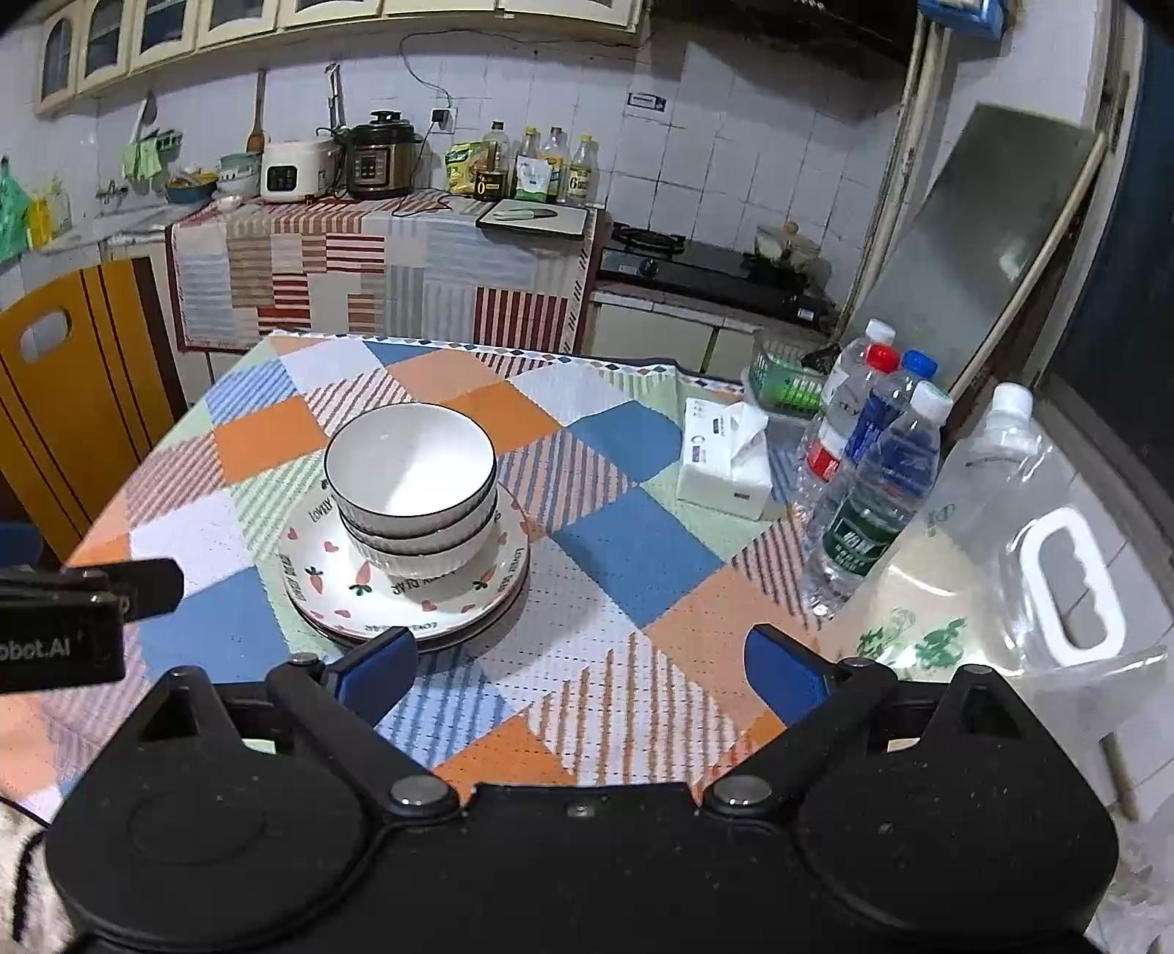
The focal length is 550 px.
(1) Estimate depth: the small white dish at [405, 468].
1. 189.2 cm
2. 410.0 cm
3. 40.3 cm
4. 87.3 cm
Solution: 3.
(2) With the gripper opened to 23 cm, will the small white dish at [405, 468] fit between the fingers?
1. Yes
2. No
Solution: 1.
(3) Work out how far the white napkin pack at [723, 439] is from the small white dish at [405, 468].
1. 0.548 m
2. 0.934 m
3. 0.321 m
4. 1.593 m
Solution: 3.
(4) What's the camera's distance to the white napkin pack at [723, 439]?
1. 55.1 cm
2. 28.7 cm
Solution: 1.
